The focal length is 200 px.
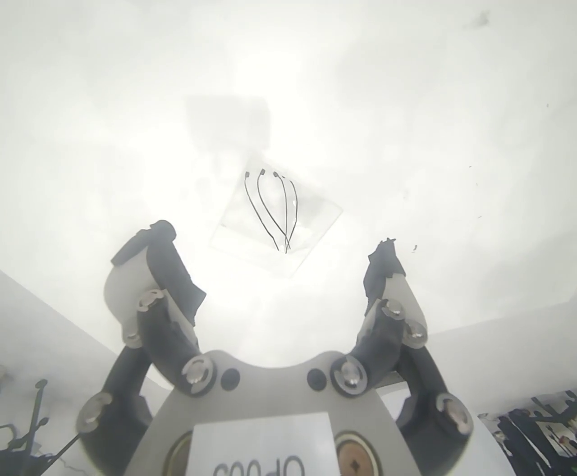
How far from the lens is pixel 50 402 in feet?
5.38

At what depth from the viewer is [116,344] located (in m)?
0.32

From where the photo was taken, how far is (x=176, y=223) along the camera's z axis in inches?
8.80

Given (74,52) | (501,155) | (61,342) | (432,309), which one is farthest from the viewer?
(61,342)

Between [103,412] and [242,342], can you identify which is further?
[242,342]

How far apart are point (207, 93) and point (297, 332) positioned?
0.34 meters

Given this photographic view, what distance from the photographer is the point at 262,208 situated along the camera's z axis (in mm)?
220

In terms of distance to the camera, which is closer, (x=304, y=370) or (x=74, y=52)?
(x=304, y=370)

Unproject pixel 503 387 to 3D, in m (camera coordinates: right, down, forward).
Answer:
(2.124, 1.423, 1.889)

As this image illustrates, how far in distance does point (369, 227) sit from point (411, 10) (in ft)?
0.60

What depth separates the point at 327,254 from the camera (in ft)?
0.84

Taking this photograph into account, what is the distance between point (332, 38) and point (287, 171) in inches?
4.07

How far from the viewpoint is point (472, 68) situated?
169 millimetres

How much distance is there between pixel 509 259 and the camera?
27.9 centimetres

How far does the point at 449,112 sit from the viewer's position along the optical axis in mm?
184

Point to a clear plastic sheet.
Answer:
[314, 215]

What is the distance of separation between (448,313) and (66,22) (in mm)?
548

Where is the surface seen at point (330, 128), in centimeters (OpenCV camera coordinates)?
(4.9, -10.0, 18.6)
